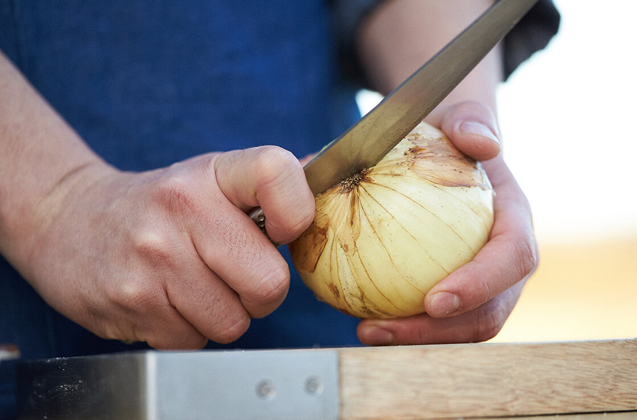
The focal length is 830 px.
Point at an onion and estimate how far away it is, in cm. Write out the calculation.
Location: (395, 227)
Opposite edges: (315, 295), (478, 163)
Size in pixels = √((478 - 315)² + (295 - 163)²) = 210 px
Actual size ≈ 8.8 cm
Distance = focal length · actual size / size in pixels = 830 · 8.8 / 210 = 34.8 cm
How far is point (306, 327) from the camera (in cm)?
46.8
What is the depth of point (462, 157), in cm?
36.8
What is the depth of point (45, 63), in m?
0.448
